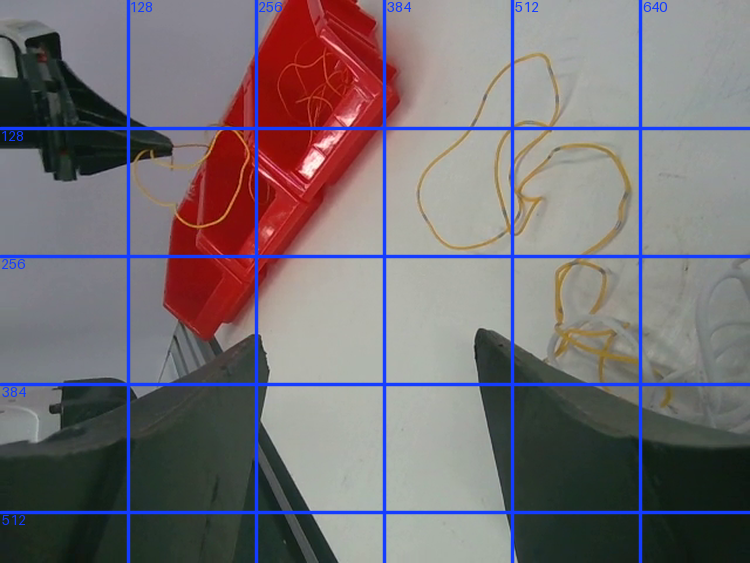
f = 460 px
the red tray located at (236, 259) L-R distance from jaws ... 0.137m to the left.
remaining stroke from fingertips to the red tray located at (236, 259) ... 0.226m.
